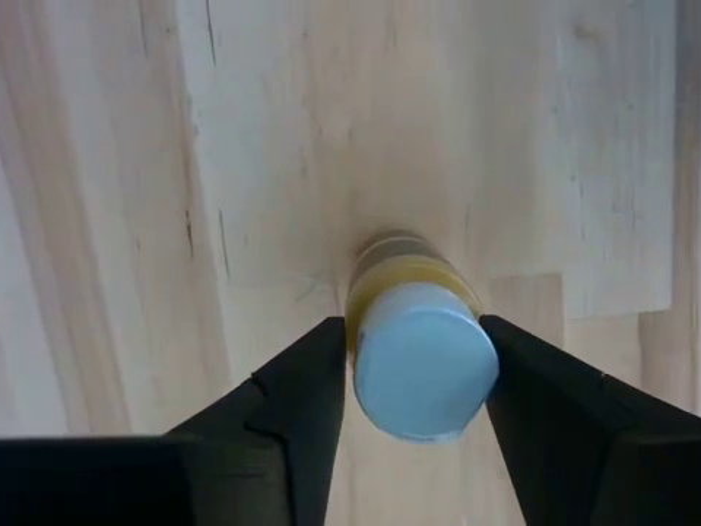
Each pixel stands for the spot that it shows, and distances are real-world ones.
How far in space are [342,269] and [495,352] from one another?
0.102 metres

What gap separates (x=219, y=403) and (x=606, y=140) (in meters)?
0.167

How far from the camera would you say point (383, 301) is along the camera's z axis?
0.314 ft

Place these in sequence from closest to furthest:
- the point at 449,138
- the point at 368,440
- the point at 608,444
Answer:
the point at 608,444 < the point at 449,138 < the point at 368,440

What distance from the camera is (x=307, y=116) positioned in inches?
6.81

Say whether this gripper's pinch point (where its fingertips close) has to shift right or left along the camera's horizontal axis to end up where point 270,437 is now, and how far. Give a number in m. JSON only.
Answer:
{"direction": "left", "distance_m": 0.026}

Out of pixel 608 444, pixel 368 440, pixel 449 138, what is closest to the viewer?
pixel 608 444

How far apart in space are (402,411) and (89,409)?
0.161 m

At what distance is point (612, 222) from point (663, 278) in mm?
32

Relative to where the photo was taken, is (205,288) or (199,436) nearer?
(199,436)

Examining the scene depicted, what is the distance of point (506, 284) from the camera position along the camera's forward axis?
0.182 m

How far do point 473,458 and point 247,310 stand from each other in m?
0.112

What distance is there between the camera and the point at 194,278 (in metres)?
0.185

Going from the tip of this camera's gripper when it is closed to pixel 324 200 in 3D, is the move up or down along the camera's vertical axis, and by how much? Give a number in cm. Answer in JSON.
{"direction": "up", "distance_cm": 4.1}

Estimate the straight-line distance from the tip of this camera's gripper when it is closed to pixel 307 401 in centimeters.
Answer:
4.5

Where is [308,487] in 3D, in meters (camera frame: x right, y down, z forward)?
(-0.006, 0.035, 0.074)

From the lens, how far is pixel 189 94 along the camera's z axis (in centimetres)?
17.3

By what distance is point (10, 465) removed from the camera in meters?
0.035

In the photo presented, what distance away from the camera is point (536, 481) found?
78 mm

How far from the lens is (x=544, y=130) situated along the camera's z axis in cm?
17.1

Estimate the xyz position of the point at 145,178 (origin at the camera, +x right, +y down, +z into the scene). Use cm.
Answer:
(-7.5, -3.1, 17.9)

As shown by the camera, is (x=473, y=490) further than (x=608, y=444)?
Yes

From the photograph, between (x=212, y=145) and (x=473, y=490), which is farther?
(x=473, y=490)

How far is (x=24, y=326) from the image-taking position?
19.0cm

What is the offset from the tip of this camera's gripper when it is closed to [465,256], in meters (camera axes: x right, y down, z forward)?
(0.028, -0.021, 0.072)

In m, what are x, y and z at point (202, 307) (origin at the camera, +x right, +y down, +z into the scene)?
(-0.057, 0.017, 0.187)
